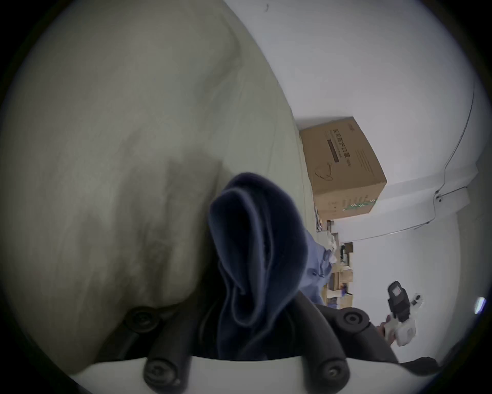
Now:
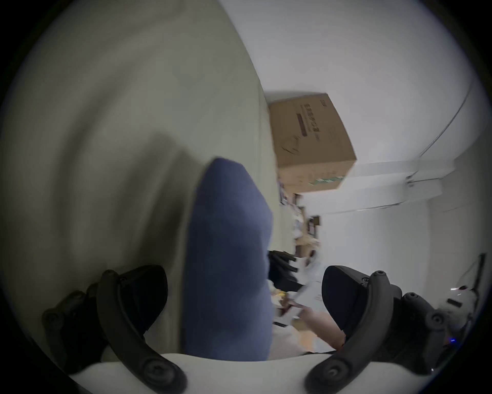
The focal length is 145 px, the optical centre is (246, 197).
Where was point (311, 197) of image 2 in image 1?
[344, 223]
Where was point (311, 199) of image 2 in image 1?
[343, 225]
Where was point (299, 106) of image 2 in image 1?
[329, 131]
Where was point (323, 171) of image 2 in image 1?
[356, 195]
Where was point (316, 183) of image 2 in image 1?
[350, 208]
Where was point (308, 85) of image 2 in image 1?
[335, 111]
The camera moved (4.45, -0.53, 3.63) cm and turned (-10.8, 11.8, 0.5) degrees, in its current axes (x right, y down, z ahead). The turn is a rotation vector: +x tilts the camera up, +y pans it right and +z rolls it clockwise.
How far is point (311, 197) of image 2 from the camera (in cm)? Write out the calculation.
Match in image 1: (344, 223)
Lens distortion: too large to triangulate
Depth by eye ≈ 298.2 cm
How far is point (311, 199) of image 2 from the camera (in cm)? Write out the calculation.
Match in image 1: (343, 225)
Lens distortion: too large to triangulate
Depth by eye ≈ 297.7 cm
